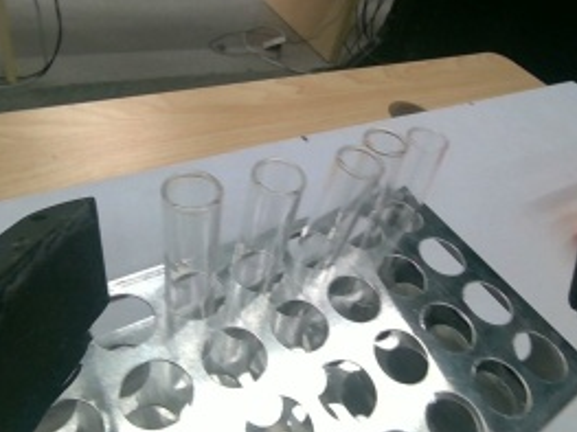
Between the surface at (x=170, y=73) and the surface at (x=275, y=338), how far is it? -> 160.4 cm
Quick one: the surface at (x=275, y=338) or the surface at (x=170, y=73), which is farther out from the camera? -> the surface at (x=170, y=73)
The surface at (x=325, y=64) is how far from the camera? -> 188.1 cm
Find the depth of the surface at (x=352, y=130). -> 36.9 cm
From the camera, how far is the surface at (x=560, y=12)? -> 110.6 cm
